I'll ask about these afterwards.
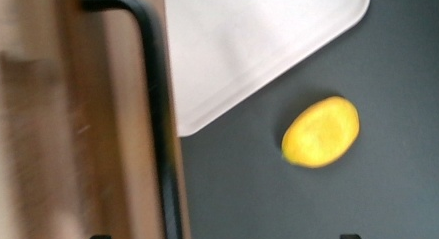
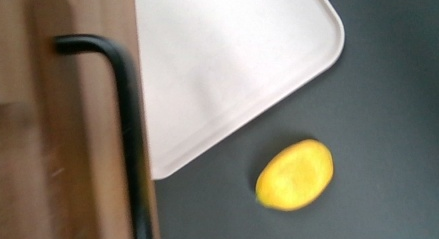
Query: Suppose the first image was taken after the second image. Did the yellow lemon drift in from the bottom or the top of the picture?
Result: the bottom
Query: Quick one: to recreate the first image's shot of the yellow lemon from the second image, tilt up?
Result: no
